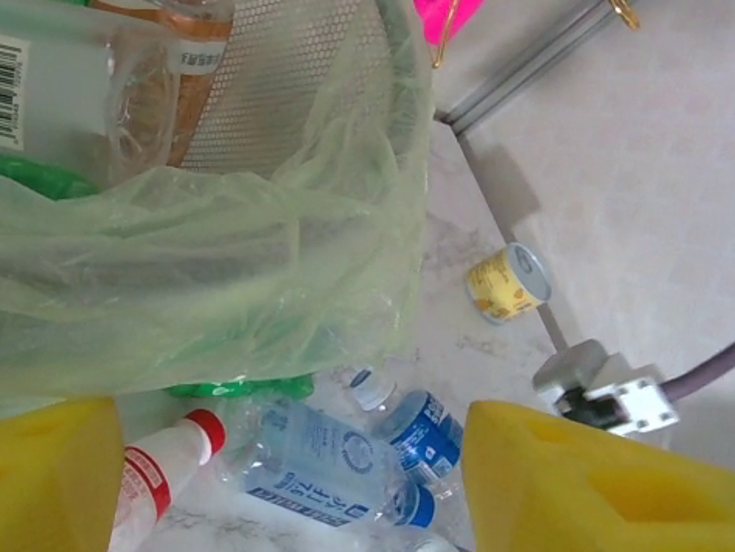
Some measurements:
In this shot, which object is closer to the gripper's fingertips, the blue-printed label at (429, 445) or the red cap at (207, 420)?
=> red cap
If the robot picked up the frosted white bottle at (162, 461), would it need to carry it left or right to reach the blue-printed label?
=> right
